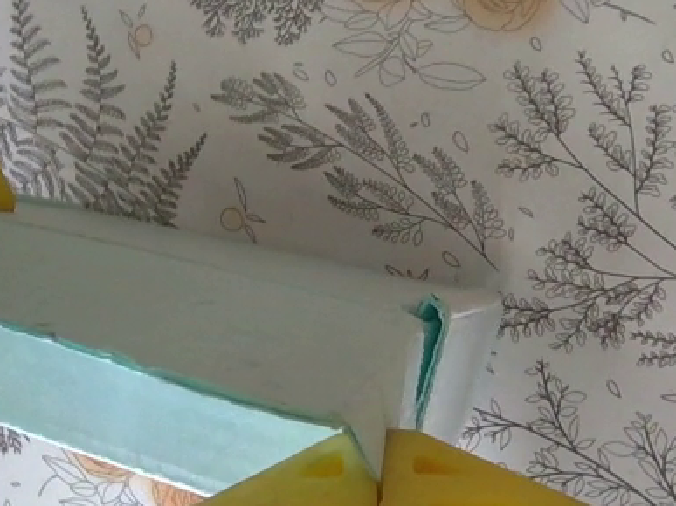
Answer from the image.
Which is the far one, pixel (573,168) or pixel (217,30)?
pixel (217,30)
What's the camera depth reading for pixel (442,194)?
212 mm
Depth of pixel (303,437) from the viewer?
93 mm
Work out how far pixel (357,335) is from the camera's viewpoint.
106 mm
What's the length of the vector from pixel (573,168) to pixel (442,194)?
40 mm
